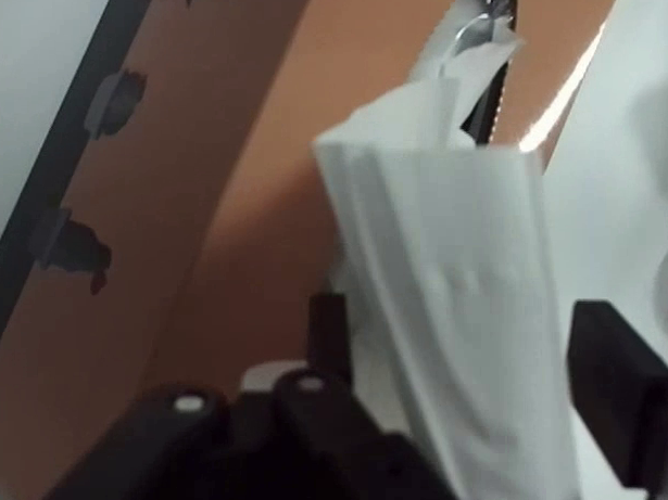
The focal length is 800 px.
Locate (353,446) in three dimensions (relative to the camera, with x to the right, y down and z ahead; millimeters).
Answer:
(2, 25, 102)

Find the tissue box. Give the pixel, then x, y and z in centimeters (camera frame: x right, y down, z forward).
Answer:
[274,178], at (-1.5, -1.8, 19.7)

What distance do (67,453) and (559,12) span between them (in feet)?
0.645

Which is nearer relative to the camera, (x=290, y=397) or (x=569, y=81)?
(x=290, y=397)

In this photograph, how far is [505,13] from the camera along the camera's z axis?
0.785 feet

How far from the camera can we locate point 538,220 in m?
0.153

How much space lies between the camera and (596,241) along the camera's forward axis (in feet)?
1.734

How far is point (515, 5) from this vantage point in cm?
24.1

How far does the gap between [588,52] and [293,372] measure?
0.625ft

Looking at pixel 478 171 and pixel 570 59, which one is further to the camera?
pixel 570 59

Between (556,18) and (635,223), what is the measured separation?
336 millimetres

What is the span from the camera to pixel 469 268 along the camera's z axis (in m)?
0.147

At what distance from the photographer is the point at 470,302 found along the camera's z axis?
145mm

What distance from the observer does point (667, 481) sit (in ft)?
0.396

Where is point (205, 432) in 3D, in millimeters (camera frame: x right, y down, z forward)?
(-18, 26, 111)

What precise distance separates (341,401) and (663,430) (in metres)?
0.052

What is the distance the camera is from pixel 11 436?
22.1 centimetres

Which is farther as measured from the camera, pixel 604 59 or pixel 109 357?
pixel 604 59
